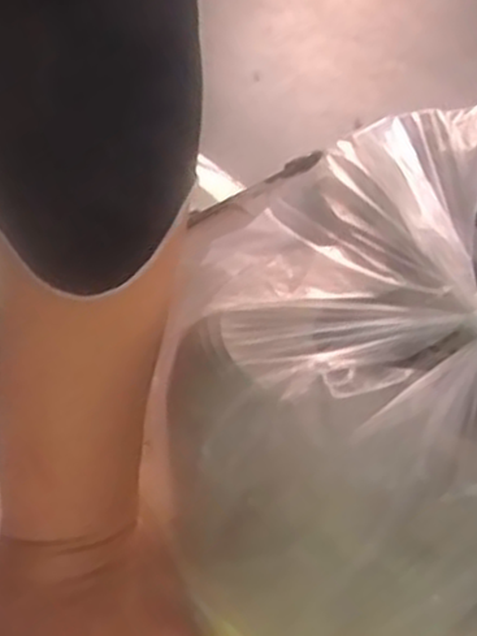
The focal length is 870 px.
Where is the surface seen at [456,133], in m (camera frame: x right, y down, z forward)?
(0.092, -0.078, 0.383)

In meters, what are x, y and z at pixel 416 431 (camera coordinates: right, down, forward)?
(0.055, 0.035, 0.272)

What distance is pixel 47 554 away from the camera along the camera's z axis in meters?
0.332

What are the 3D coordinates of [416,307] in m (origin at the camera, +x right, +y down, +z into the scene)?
(0.060, -0.003, 0.303)

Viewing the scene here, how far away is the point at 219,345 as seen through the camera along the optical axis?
303 mm

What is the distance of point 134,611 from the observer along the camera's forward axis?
32.4cm

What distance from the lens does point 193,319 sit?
0.320 metres

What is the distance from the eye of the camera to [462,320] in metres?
0.299

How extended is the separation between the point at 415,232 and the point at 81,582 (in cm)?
18.2

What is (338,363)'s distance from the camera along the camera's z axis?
291 mm

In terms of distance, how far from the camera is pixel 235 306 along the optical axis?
0.315m

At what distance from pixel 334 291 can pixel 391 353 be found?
0.030m

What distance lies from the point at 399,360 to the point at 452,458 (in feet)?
0.137

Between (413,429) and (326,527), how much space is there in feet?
0.144

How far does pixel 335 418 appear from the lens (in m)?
0.274

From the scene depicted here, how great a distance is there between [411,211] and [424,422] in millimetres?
91

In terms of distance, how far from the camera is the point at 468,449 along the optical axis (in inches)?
10.62
